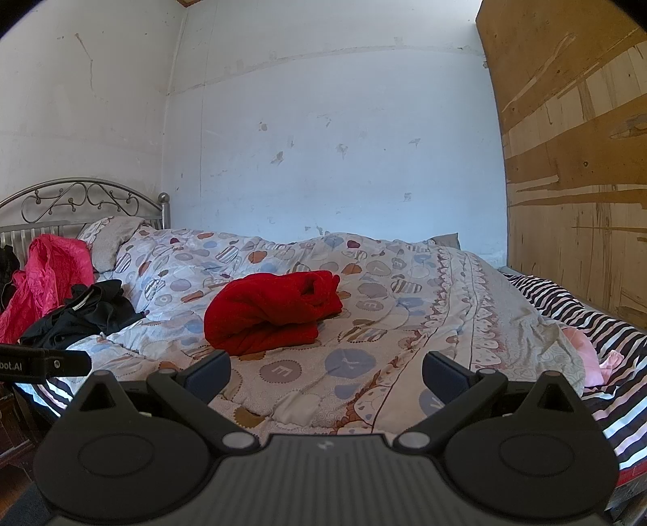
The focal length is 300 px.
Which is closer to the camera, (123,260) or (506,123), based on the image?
(123,260)

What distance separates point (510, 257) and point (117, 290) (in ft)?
5.960

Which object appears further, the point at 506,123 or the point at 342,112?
the point at 342,112

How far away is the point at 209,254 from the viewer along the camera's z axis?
3.086 feet

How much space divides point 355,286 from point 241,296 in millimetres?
344

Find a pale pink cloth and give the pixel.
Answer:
[586,356]

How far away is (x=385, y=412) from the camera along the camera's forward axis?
247mm

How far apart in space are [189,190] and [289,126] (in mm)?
840

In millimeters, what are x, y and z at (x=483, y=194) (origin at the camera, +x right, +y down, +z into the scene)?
(898, -498, 1502)

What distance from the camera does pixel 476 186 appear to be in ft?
4.937

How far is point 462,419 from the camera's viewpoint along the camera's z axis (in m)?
0.061

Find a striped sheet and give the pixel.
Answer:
[599, 324]

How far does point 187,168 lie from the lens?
74.17 inches

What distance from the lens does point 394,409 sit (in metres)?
0.248

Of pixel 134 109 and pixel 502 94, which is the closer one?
pixel 502 94

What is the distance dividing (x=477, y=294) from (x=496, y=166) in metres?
1.302

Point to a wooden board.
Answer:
[574, 162]

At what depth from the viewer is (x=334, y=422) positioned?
10.19 inches

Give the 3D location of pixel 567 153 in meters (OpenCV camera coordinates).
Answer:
(0.882, -0.470, 0.754)

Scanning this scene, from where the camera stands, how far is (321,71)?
5.140ft
